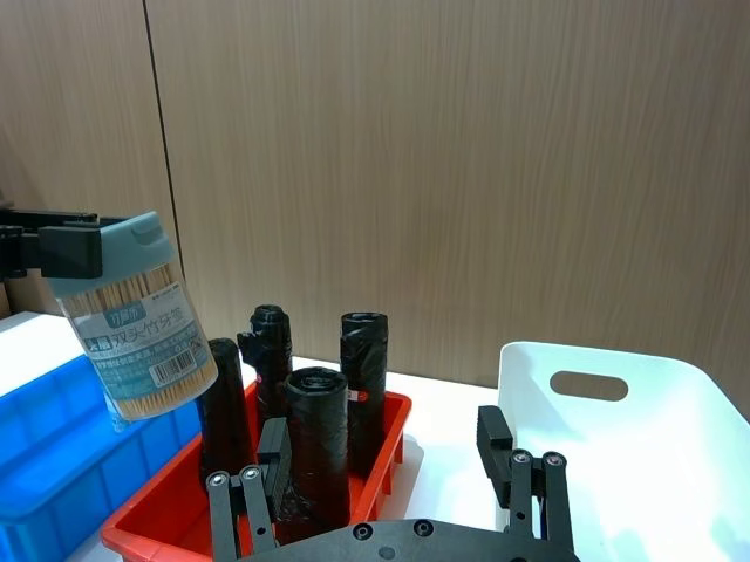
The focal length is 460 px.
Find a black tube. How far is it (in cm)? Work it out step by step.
Position in the image: (225, 447)
Edges: (199, 414), (245, 412)
Span in the image = √((245 − 199)² + (414 − 412)²) = 46 px
Physical span ≈ 3.8 cm
Depth = focal length × physical span / span in the image = 460 × 3.8 / 46 = 38.0 cm
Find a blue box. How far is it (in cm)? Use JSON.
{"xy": [55, 497], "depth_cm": 35.2}
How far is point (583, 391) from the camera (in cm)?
58.1
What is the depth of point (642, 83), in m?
0.460
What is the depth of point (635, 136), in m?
0.476
